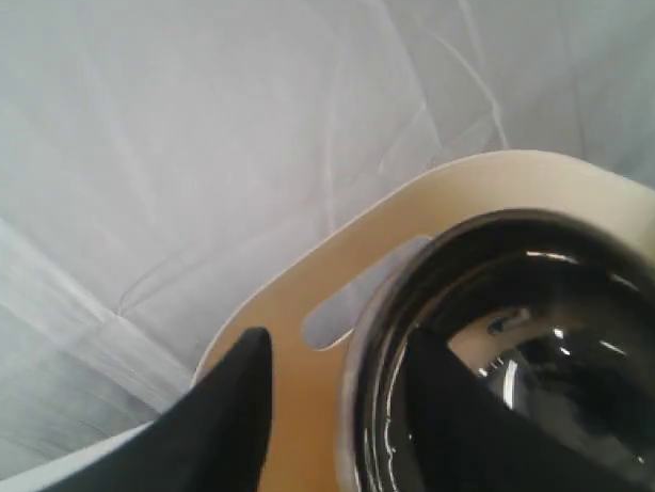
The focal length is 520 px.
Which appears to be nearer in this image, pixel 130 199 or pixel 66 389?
pixel 130 199

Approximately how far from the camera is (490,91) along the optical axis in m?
0.345

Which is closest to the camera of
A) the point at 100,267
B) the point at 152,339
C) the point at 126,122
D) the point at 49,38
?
the point at 49,38

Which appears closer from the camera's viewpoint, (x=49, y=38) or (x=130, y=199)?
(x=49, y=38)

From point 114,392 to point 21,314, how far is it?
0.116m

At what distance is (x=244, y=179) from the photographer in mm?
357

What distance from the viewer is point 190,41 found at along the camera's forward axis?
29.0 centimetres

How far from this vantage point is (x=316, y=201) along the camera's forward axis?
1.250 ft

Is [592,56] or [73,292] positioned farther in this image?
[73,292]

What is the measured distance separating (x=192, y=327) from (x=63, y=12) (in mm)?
255

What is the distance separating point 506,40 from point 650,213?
0.584ft

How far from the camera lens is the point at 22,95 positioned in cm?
29.5

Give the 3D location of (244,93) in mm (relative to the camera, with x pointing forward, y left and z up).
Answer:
(316, 50, 93)

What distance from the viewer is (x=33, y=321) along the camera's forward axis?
410 mm

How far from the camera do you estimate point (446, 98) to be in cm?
34.4

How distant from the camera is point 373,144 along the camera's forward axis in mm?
358

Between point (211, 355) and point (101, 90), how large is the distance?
7.00 inches

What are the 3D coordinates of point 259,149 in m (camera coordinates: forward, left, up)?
(0.344, 0.045, 0.063)

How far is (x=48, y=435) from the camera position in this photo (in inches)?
19.85

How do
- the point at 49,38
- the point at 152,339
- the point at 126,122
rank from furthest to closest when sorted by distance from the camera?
1. the point at 152,339
2. the point at 126,122
3. the point at 49,38

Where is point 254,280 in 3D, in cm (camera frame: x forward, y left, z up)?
(41.8, 5.8, -2.7)

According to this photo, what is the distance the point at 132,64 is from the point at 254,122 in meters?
0.076

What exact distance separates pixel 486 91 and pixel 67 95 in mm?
258
